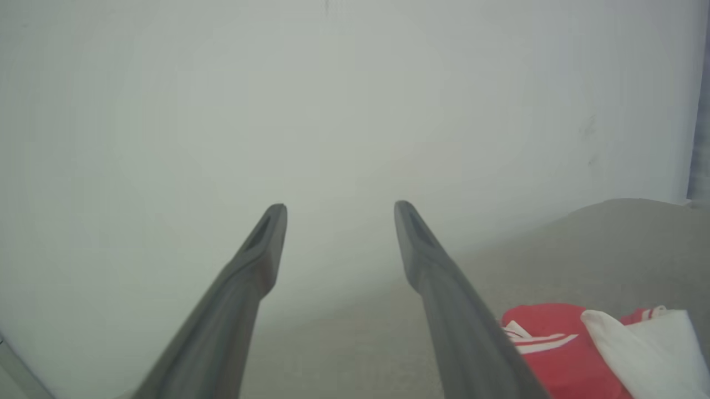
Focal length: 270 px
Prompt: The surface at (117, 92) and the surface at (85, 380): which is further from the camera?
Response: the surface at (85, 380)

Prompt: Out of the surface at (175, 136) and the surface at (493, 198), which one is the farther away?
Response: the surface at (493, 198)

Prompt: Depth to the surface at (457, 229), please. Use cm.
Response: 65.7 cm

